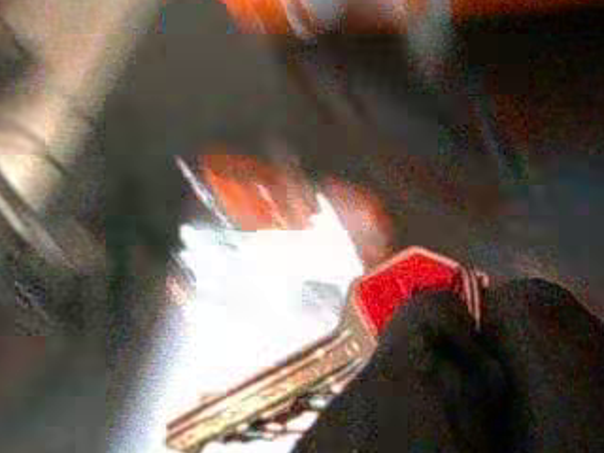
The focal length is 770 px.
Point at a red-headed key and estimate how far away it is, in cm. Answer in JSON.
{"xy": [321, 367], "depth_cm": 12.2}
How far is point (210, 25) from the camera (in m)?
0.265
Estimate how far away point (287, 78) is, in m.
0.234
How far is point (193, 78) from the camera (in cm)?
25.2
